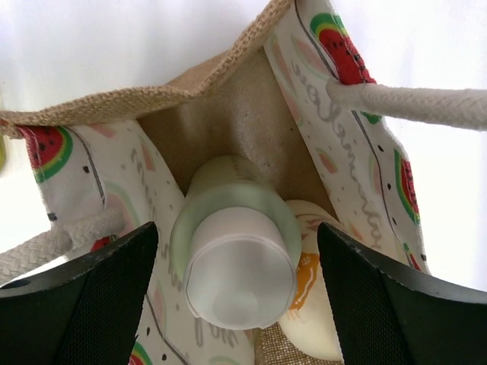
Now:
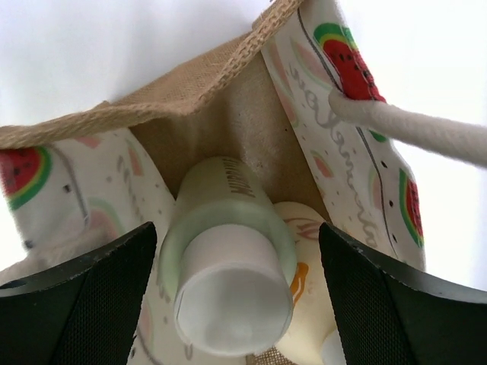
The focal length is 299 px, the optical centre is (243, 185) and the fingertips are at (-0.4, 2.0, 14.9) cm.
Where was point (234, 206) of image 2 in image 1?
[239, 190]
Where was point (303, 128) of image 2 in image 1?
[307, 126]
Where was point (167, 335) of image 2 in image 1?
[179, 321]
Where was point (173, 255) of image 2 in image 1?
[184, 238]
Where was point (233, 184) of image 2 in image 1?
[240, 173]
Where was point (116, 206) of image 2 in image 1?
[130, 193]
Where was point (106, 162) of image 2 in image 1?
[120, 151]
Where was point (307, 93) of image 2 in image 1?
[308, 88]
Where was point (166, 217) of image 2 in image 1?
[176, 210]
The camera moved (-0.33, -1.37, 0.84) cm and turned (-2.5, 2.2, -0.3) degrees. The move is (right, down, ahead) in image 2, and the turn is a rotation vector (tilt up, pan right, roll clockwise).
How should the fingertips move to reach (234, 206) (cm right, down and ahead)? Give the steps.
In image 1: (239, 190)
Lens distortion: small
Corrected for the turn = (239, 190) rotated by (2.5, -2.2, 0.3) degrees = (228, 177)
Parallax in y = 177 − 206 = -29 px
Pixels from centre = 177 − 185 = -8 px
Depth = (focal length × move down − pixels from centre × move ahead) / parallax = (299 × (-1.37) − (-8) × 0.84) / (-29) = (-409.63 − (-6.72)) / (-29) = -402.91 / (-29) = 13.9 cm
Right of the camera = (x − centre x) × depth / focal length = (234 − 243) × 13.9 / 299 = -0.4 cm
Down from the camera = (y − centre y) × depth / focal length = (206 − 185) × 13.9 / 299 = 1.0 cm
From the fingertips = (right, down, depth) − fingertips = (-0.4, 1.0, 13.9) − (-0.4, 2.0, 14.9) = (0.0, -1.0, -1.0) cm
Between the fingers? maybe
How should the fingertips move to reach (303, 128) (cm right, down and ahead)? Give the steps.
In image 1: (307, 126)
Lens distortion: small
Corrected for the turn = (307, 126) rotated by (2.5, -2.2, 0.3) degrees = (296, 113)
Parallax in y = 113 − 128 = -15 px
Pixels from centre = 113 − 185 = -72 px
Depth = (focal length × move down − pixels from centre × move ahead) / parallax = (299 × (-1.37) − (-72) × 0.84) / (-15) = (-409.63 − (-60.48)) / (-15) = -349.15 / (-15) = 23.3 cm
Right of the camera = (x − centre x) × depth / focal length = (303 − 243) × 23.3 / 299 = 4.7 cm
Down from the camera = (y − centre y) × depth / focal length = (128 − 185) × 23.3 / 299 = -4.4 cm
From the fingertips = (right, down, depth) − fingertips = (4.7, -4.4, 23.3) − (-0.4, 2.0, 14.9) = (5.1, -6.4, 8.4) cm
Between the fingers? no
